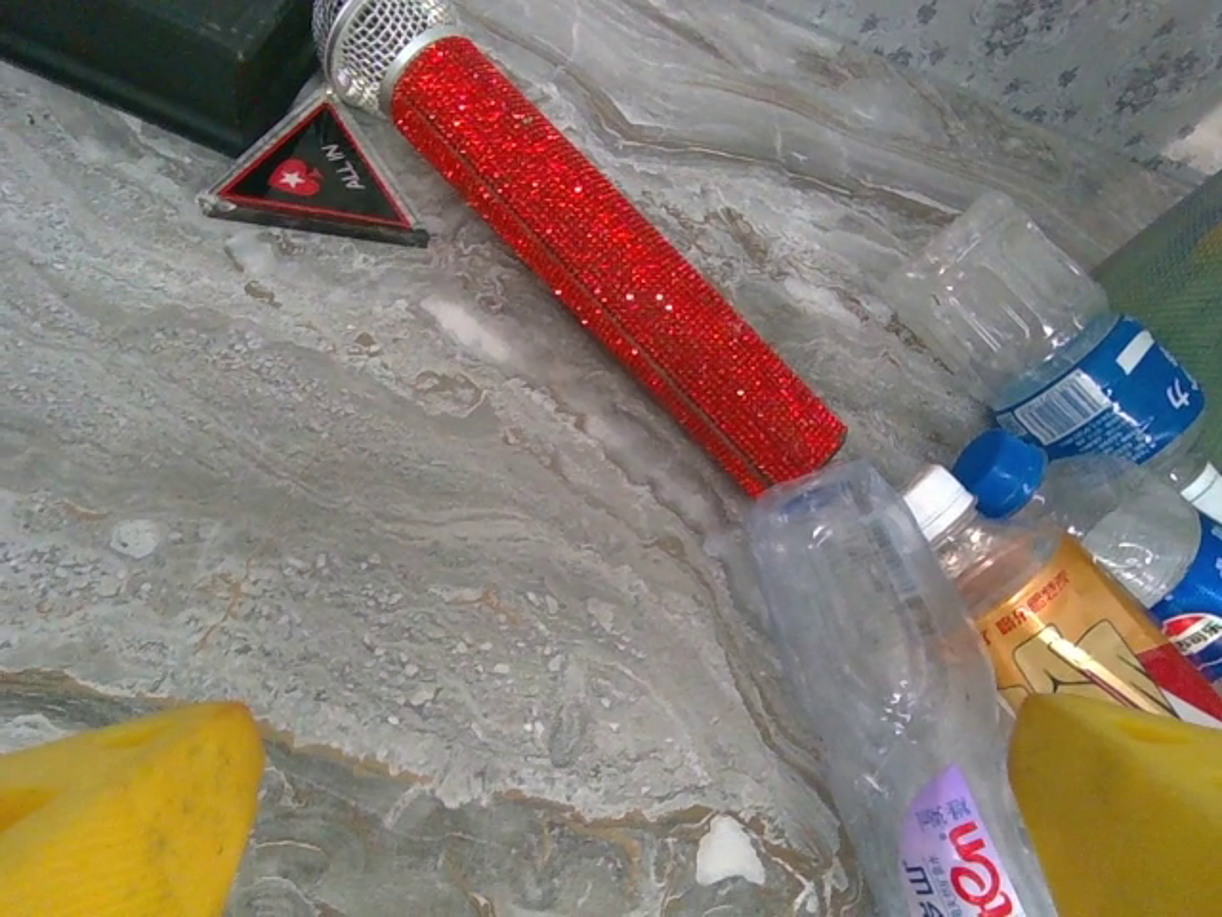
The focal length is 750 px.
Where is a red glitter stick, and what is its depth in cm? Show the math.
Pixel: (611, 249)
Opposite edges: (535, 268), (613, 190)
Size in the image = sqrt((613 - 535)^2 + (268 - 190)^2) = 110 px
Real size ≈ 3.6 cm
Depth = focal length * real size / size in the image = 750 * 3.6 / 110 = 24.5 cm
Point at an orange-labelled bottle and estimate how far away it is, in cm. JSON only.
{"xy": [1060, 631], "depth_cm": 21.9}
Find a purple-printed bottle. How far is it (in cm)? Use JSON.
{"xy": [879, 650], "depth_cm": 20.2}
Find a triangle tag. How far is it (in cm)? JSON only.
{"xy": [317, 182], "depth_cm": 24.4}
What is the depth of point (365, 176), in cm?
25.2
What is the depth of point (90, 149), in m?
0.23
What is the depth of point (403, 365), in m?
0.24
